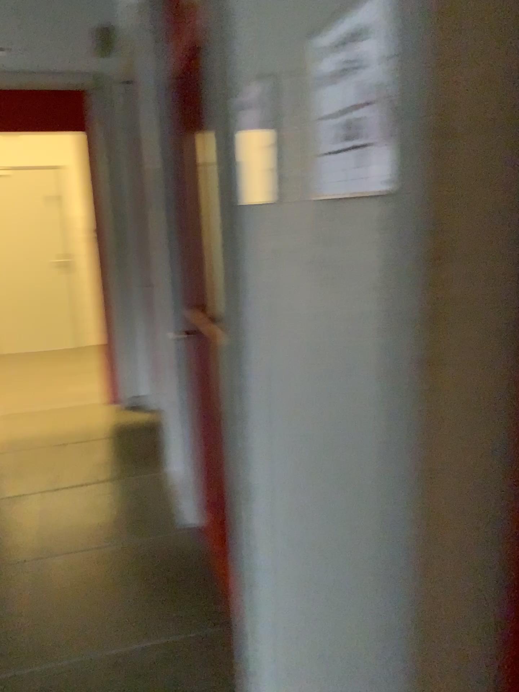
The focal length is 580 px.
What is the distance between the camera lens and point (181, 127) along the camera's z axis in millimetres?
1611

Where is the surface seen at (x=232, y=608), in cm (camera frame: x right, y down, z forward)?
(-7, 68, 147)

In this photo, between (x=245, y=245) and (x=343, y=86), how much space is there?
0.41 meters

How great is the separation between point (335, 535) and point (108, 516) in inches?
93.2

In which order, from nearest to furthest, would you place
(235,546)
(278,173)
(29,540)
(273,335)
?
1. (278,173)
2. (273,335)
3. (235,546)
4. (29,540)

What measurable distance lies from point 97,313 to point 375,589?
4045 millimetres

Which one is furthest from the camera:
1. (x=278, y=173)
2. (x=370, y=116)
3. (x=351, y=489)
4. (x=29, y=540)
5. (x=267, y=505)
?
(x=29, y=540)

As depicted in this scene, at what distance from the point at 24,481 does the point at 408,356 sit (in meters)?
3.18

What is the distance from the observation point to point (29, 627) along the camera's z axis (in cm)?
213

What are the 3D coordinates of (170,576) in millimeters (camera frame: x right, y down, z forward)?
(-366, 986, 2400)

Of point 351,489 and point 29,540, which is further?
point 29,540

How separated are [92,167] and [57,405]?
1.86 metres

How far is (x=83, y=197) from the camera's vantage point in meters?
4.30

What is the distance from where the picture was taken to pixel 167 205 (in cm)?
200

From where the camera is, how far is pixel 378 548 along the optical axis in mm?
658

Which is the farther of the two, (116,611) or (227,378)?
(116,611)

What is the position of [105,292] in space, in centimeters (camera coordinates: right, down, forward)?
(-116, -35, 437)

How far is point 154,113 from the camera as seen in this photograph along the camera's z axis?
7.17 feet

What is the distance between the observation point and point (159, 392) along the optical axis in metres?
2.71

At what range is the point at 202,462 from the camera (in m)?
1.57

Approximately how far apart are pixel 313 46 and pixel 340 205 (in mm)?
198

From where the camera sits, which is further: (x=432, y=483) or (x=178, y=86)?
(x=178, y=86)

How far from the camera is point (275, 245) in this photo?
911mm
